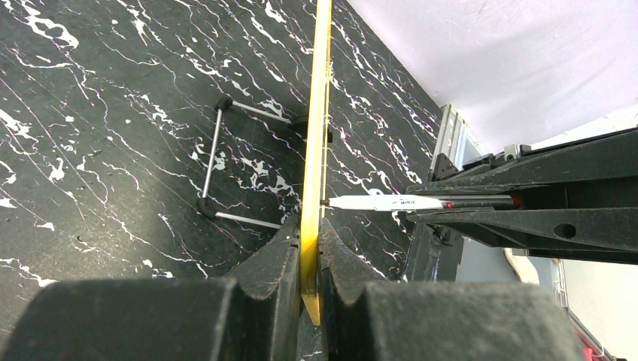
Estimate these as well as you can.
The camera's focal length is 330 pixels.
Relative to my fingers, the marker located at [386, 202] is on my right.
